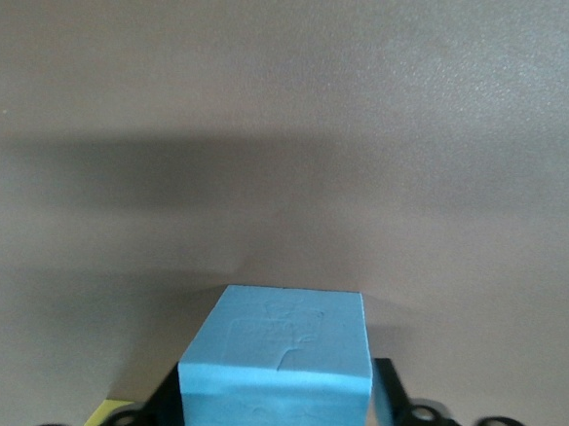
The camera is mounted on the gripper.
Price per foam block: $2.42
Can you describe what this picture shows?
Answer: A light blue block sits at the bottom of the view between the dark parts of a gripper, above a plain greyish surface with soft shadows.
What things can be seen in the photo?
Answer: There is a light blue block, black gripper parts, a bit of something yellow and a plain grey-brown surface.
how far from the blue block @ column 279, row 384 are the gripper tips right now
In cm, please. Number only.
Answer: 5.0
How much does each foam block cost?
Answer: Each foam block costs $2.42.
